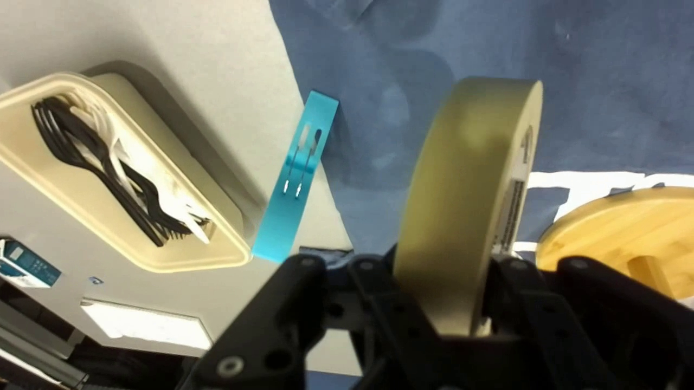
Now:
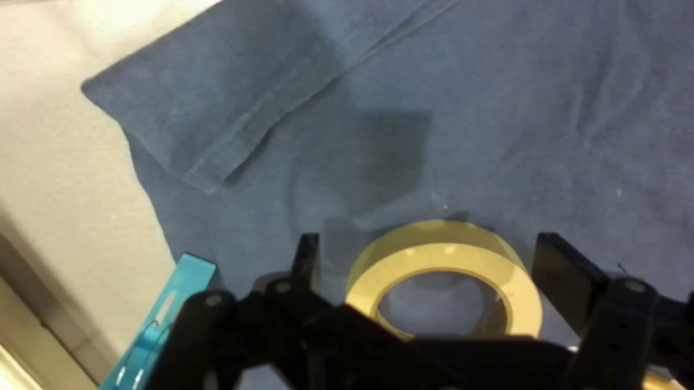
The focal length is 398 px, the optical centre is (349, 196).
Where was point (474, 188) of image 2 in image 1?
[604, 16]
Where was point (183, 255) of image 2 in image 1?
[311, 92]
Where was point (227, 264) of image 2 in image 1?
[348, 100]
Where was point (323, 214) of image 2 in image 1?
[445, 49]
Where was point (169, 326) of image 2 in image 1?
[310, 150]
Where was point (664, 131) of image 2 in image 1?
out of view
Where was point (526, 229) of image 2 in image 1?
[648, 58]
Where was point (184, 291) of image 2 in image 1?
[316, 124]
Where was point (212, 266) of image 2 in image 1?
[336, 102]
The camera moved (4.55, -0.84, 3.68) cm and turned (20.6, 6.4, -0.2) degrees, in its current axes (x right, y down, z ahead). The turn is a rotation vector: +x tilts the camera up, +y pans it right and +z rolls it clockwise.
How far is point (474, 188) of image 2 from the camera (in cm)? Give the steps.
In image 1: (604, 16)
Lens distortion: small
Without the rotation = (604, 16) rotated by (-20.6, -6.4, 0.2) degrees = (528, 176)
Parallax in x = 528 − 474 = 54 px
Pixels from centre = 528 − 349 = 179 px
Depth = (focal length × move right − pixels from centre × move ahead) ÷ parallax = (398 × 4.55 − 179 × 3.68) ÷ 54 = (1810.9 − 658.72) ÷ 54 = 1152.18 ÷ 54 = 21.3 cm
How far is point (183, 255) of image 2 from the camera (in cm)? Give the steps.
In image 1: (311, 92)
Lens distortion: small
Without the rotation = (311, 92) rotated by (-20.6, -6.4, 0.2) degrees = (267, 237)
Parallax in x = 267 − 183 = 84 px
Pixels from centre = 267 − 349 = -82 px
Depth = (focal length × move right − pixels from centre × move ahead) ÷ parallax = (398 × 4.55 − (-82) × 3.68) ÷ 84 = (1810.9 − (-301.76)) ÷ 84 = 2112.66 ÷ 84 = 25.2 cm
